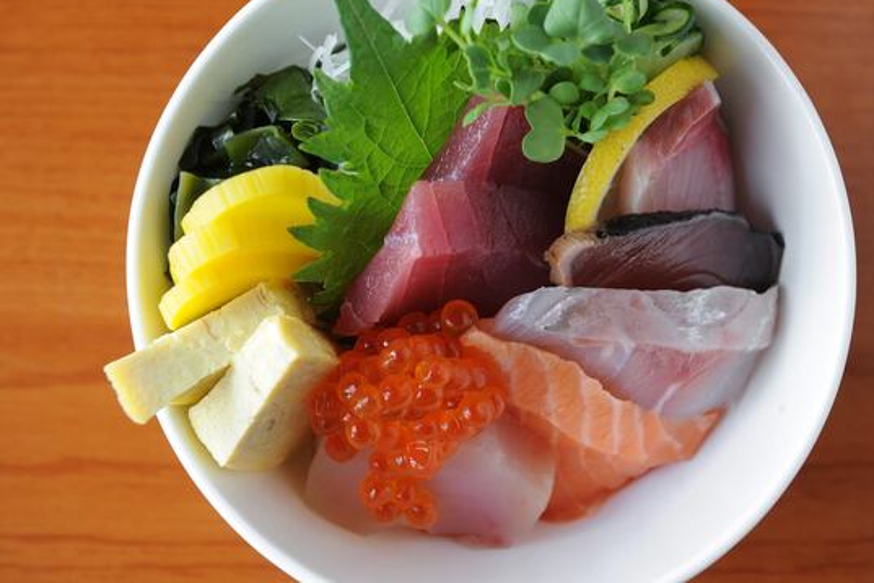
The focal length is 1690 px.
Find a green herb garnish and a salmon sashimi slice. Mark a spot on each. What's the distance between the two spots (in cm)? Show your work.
Green herb garnish: pixel (373, 135), depth ≈ 34.9 cm
Salmon sashimi slice: pixel (585, 425), depth ≈ 35.2 cm
Gap in the image plane ≈ 7.5 cm
Depth gap = 35.2 − 34.9 = 0.3 cm
Distance = √(gap in the image plane² + depth gap²) = √(7.5² + 0.3²) = 7.5 cm
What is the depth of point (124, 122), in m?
0.40
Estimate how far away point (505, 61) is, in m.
0.33
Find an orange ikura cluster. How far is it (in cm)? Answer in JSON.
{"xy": [407, 407], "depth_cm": 34.0}
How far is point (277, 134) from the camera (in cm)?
36.7
